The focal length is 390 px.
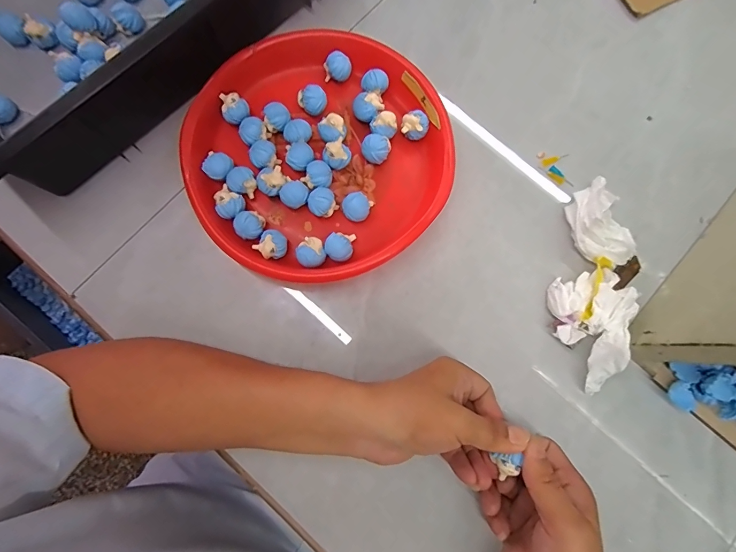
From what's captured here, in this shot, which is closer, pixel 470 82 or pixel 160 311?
pixel 160 311

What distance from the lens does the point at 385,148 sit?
15.05 inches

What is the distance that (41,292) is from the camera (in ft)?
3.51

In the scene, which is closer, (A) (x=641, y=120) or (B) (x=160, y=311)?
(B) (x=160, y=311)

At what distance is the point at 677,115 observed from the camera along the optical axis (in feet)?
1.36

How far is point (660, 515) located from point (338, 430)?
0.30 metres

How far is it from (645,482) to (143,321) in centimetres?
48.3

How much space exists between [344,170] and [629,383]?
345mm

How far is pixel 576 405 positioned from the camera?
0.36 meters

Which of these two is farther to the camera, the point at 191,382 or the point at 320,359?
the point at 320,359

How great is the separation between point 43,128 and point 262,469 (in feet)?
1.09

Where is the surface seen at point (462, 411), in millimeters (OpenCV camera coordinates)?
(67, 96, 275)

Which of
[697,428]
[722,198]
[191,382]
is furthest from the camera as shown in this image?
[722,198]

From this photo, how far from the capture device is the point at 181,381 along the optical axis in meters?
0.29

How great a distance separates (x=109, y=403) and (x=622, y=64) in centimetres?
58.5

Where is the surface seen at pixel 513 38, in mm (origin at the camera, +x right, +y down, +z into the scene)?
(163, -267, 434)

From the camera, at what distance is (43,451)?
253mm

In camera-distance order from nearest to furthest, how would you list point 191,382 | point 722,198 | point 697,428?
point 191,382 < point 697,428 < point 722,198

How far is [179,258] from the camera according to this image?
37.7 cm

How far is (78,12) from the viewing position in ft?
1.25

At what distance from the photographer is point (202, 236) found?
378 millimetres

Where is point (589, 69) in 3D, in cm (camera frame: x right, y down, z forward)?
(24.4, -22.7, 42.5)

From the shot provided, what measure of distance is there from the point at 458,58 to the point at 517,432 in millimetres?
381
